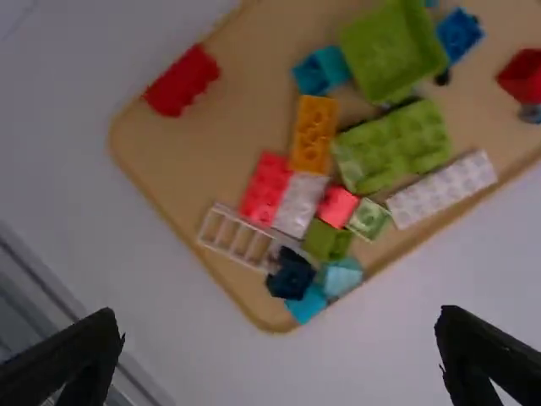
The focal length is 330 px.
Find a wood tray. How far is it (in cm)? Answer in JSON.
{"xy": [169, 136], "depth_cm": 31.0}
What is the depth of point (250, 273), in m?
0.33
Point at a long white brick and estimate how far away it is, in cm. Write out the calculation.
Position in the image: (441, 189)
Opposite edges: (391, 215), (491, 163)
Apparent size = sqrt((491 - 391)**2 + (215 - 163)**2) = 113 px
Physical size ~ 9.9 cm
Distance = focal length * physical size / apparent size = 330 * 9.9 / 113 = 28.9 cm
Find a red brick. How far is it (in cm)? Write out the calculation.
Position in the image: (182, 79)
Opposite edges: (154, 110), (212, 56)
Apparent size = sqrt((212 - 154)**2 + (110 - 56)**2) = 79 px
Physical size ~ 6.7 cm
Distance = focal length * physical size / apparent size = 330 * 6.7 / 79 = 28.0 cm
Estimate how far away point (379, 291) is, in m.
0.33
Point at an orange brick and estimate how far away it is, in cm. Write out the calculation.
Position in the image: (313, 134)
Opposite edges: (307, 172), (320, 96)
Apparent size = sqrt((320 - 307)**2 + (172 - 96)**2) = 77 px
Physical size ~ 6.4 cm
Distance = focal length * physical size / apparent size = 330 * 6.4 / 77 = 27.4 cm
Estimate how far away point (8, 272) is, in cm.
31.2
